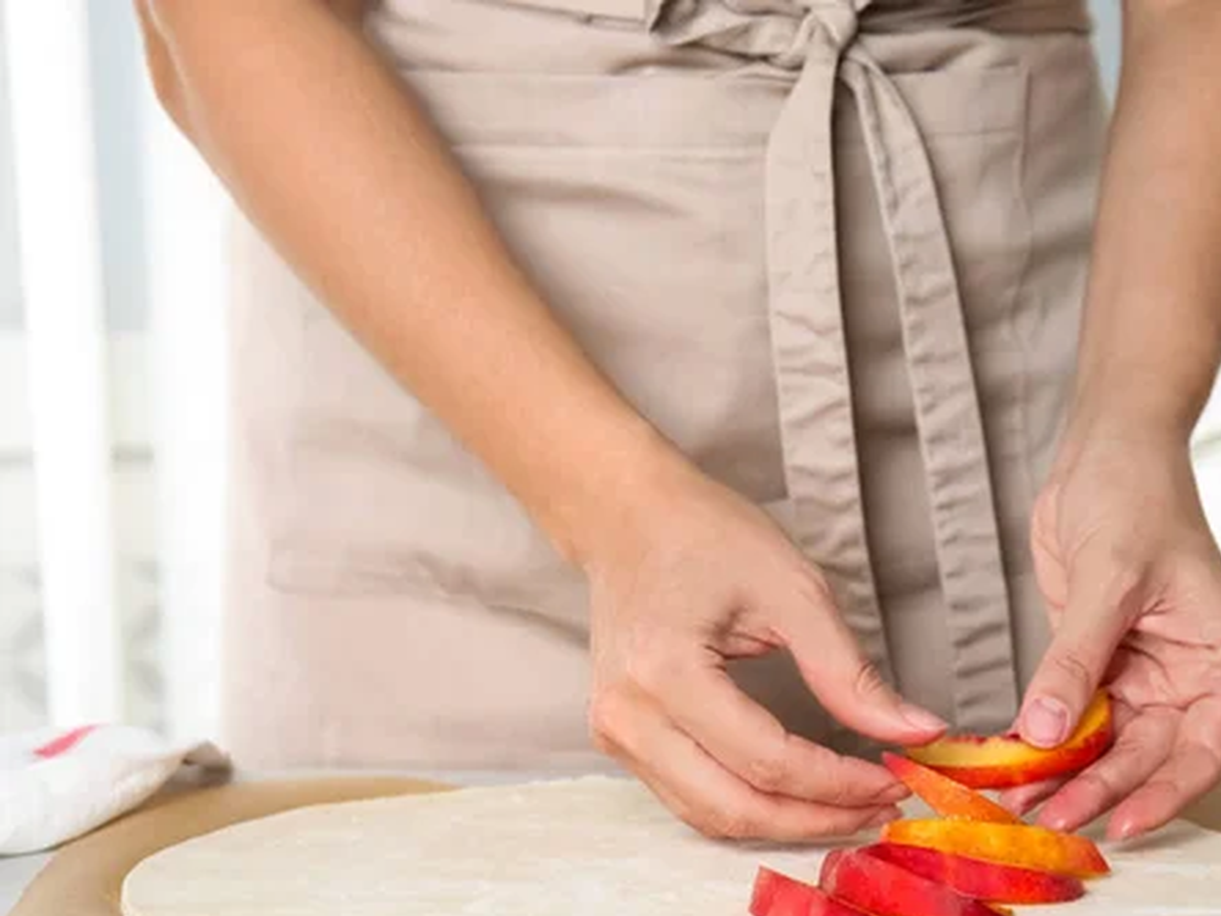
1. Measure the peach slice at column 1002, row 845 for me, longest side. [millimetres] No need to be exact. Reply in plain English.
69 millimeters end to end.
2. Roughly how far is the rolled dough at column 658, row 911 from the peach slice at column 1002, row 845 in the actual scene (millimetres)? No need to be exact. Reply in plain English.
I get 105 millimeters.
